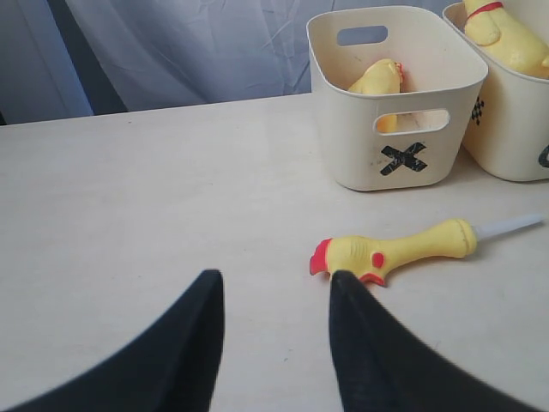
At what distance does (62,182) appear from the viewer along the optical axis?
58.9 cm

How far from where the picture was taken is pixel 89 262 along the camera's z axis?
0.480 meters

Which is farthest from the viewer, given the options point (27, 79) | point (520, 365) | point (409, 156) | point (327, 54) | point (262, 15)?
point (27, 79)

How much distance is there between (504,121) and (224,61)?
56.8 cm

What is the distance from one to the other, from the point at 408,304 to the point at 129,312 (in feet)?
0.911

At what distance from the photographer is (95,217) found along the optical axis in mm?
533

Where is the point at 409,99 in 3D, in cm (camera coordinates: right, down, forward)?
(13.8, -8.8, 43.1)

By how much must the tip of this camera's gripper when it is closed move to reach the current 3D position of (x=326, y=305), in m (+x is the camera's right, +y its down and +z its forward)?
(0.051, 0.086, 0.298)

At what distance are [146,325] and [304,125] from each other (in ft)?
1.234

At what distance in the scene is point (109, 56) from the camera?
0.956 meters

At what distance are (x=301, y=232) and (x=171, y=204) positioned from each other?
0.566 ft

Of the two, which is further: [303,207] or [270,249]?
[303,207]

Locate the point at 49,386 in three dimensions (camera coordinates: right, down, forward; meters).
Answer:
(-0.198, 0.177, 0.377)

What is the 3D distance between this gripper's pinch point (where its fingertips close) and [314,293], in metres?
0.322

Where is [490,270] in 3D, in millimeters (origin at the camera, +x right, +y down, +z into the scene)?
(222, 86, 437)

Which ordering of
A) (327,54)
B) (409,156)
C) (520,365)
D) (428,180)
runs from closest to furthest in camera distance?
(520,365) < (409,156) < (428,180) < (327,54)

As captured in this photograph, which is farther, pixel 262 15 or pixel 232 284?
pixel 262 15

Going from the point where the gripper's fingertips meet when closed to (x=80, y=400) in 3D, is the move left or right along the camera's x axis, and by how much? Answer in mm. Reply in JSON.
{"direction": "left", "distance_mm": 29}

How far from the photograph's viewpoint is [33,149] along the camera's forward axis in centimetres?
65.3

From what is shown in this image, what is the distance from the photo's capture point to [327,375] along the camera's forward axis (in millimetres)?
369

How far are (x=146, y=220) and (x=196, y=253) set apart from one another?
89 millimetres

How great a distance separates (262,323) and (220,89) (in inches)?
25.28

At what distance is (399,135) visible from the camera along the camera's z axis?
0.465 meters

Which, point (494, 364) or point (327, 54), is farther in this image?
point (327, 54)

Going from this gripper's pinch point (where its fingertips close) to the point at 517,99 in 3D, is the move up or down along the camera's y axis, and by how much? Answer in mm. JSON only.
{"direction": "up", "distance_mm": 125}

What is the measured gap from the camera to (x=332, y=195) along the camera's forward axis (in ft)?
1.758

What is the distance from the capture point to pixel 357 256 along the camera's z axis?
0.423m
